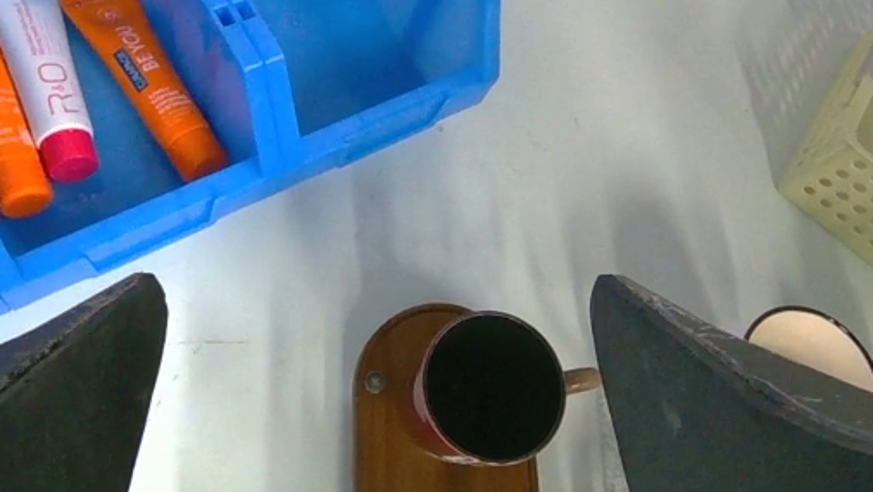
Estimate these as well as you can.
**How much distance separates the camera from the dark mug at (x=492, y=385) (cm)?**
The dark mug at (x=492, y=385) sits about 35.9 cm away.

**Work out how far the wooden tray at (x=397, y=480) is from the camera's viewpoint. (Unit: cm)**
The camera is 38.5 cm from the wooden tray at (x=397, y=480).

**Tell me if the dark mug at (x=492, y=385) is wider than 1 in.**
yes

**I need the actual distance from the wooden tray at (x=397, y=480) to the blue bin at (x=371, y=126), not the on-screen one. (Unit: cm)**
About 19.6 cm, straight-line.

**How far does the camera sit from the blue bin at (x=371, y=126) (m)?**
0.437 m, roughly.

